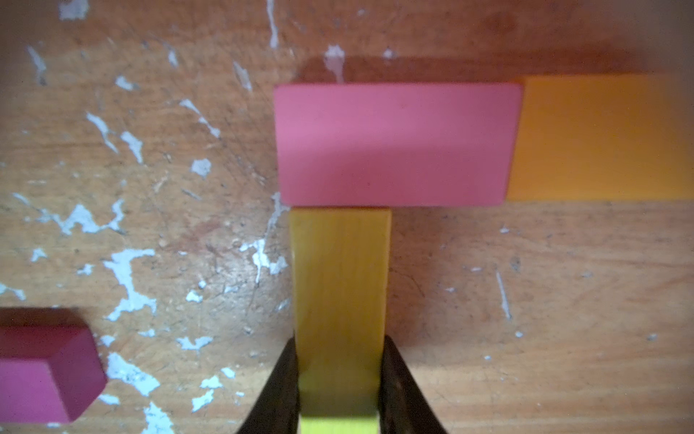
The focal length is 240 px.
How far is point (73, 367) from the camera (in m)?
0.092
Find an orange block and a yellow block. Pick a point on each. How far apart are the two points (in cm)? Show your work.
Orange block: at (601, 138), depth ≈ 6.1 cm
Yellow block: at (340, 282), depth ≈ 7.4 cm
Offset in the image plane ≈ 7.6 cm
Depth offset = 7.4 - 6.1 = 1.3 cm
Straight-line distance = sqrt(offset in the image plane^2 + depth offset^2) = sqrt(7.6^2 + 1.3^2) = 7.7 cm
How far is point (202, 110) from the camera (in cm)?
7.7
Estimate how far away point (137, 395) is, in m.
0.108
